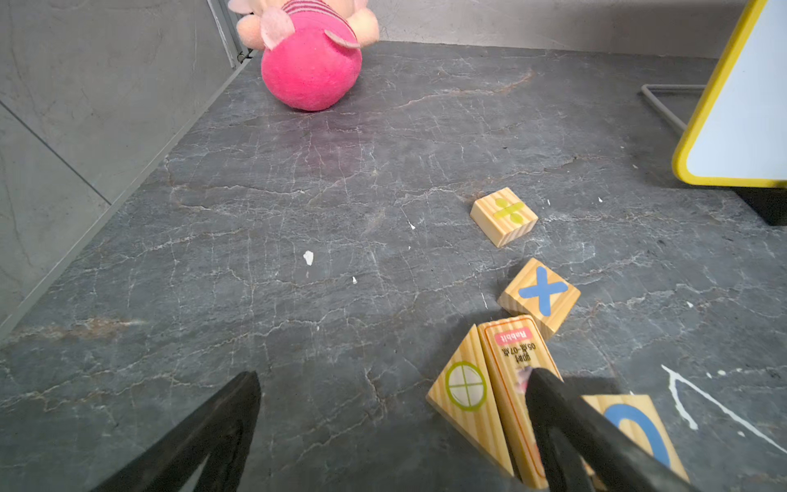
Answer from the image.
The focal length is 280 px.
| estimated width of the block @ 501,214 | 0.032 meters. |
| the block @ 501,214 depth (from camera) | 0.178 meters. |
